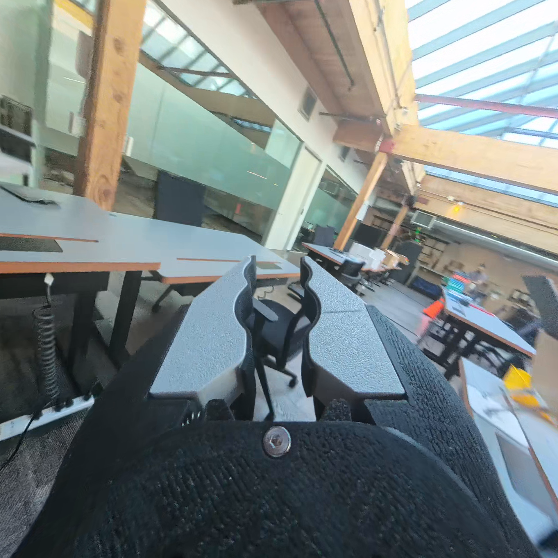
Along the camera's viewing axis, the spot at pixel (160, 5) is 2.3 m out.
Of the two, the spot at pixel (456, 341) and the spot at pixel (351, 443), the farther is the spot at pixel (456, 341).
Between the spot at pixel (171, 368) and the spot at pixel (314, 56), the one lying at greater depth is the spot at pixel (314, 56).
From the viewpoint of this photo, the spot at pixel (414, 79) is 4.5 m away.
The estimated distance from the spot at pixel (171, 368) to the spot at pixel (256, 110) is 4.5 m.
